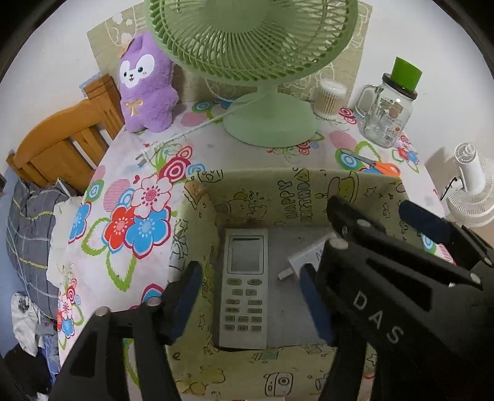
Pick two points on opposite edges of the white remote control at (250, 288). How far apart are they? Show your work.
Physical size: about 4.3 cm
Edges: (221, 288), (267, 289)
Size in the image = sqrt((267 - 221)^2 + (289 - 288)^2) = 46 px
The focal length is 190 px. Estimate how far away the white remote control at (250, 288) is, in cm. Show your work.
Depth = focal length * physical size / size in the image = 190 * 4.3 / 46 = 17.8 cm
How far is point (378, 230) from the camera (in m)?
0.073
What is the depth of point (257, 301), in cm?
16.1
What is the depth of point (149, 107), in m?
0.274
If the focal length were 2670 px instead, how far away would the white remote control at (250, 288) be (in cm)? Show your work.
Depth = focal length * physical size / size in the image = 2670 * 4.3 / 46 = 249.6 cm
